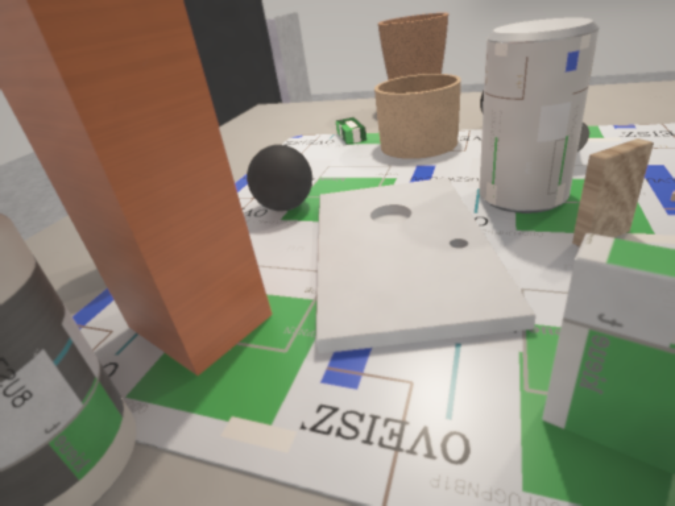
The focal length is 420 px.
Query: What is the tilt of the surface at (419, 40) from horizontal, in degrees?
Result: approximately 84°
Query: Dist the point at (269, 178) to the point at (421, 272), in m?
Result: approximately 0.150 metres
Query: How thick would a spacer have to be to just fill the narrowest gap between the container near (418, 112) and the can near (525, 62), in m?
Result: approximately 0.086 metres
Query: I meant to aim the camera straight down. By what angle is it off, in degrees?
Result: approximately 58°
